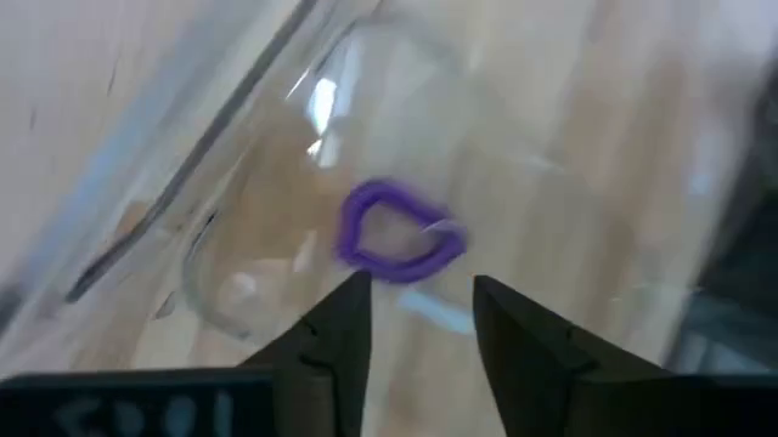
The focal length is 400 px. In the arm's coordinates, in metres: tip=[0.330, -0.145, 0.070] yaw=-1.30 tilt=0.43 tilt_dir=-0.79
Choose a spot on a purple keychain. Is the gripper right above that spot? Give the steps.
Purple keychain: pixel (377, 192)
Going straight down, the gripper lands at: (361, 248)
Gap right in the picture ≈ 0.006 m
Gap up in the picture ≈ 0.023 m
Picture right, in the arm's axes = (cos(yaw), sin(yaw)) = (cos(-1.30), sin(-1.30)) = (0.267, -0.964)
Picture up, in the arm's axes = (-sin(yaw), cos(yaw)) = (0.964, 0.267)
Move = gap right × picture right + gap up × picture up = 0.006 × (0.267, -0.964) + 0.023 × (0.964, 0.267) = (0.024, 0.000) m
Target = tip + move = (0.330, -0.145) + (0.024, 0.000) = (0.354, -0.145) m
Length of the move = √(0.024² + 0.000²) = 0.024 m
Lined up (within 0.02 m)? 0.024 ≥ 0.02, so no
